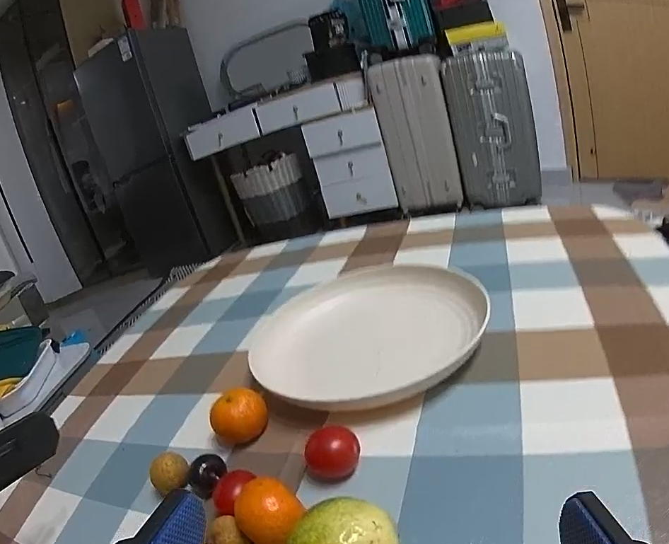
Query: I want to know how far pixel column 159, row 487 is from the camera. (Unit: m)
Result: 0.22
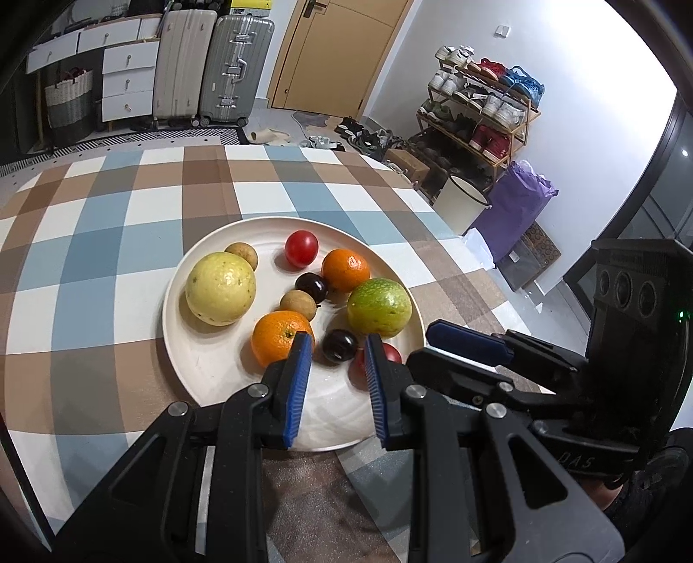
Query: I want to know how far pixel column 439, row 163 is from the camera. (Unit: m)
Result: 1.28
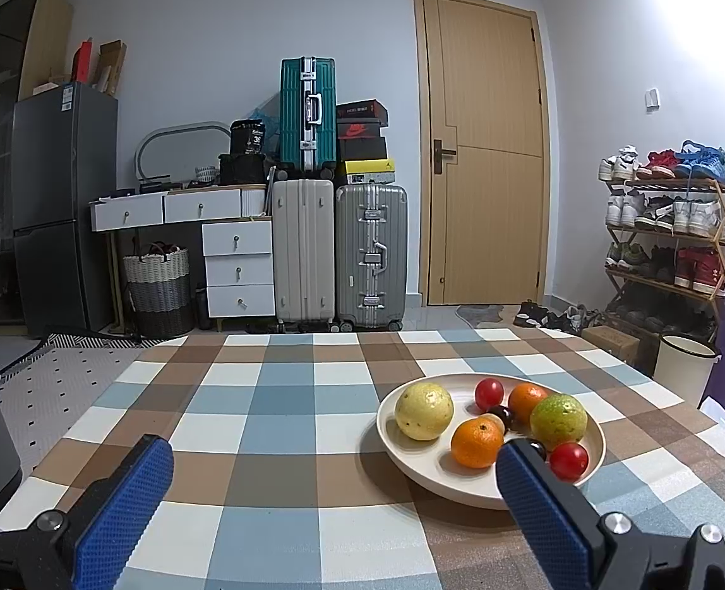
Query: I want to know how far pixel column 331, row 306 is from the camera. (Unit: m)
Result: 1.79
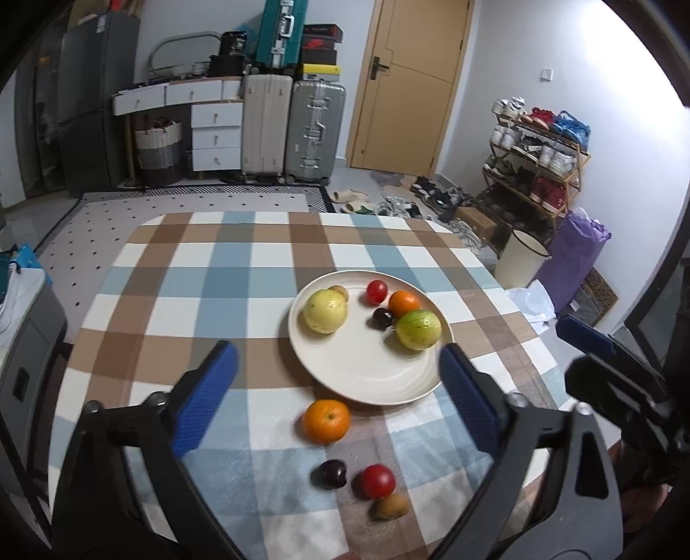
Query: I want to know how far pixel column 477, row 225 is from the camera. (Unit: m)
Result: 1.28
